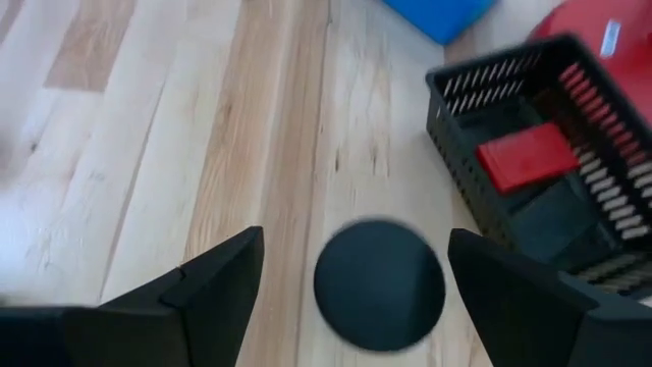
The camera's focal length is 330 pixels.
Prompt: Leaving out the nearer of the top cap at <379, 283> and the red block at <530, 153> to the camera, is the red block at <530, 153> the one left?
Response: yes

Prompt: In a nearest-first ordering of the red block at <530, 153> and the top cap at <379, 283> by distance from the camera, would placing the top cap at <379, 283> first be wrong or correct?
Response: correct

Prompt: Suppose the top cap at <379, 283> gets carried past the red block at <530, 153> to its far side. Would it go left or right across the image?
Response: right

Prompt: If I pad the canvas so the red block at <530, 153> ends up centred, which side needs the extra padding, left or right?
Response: right

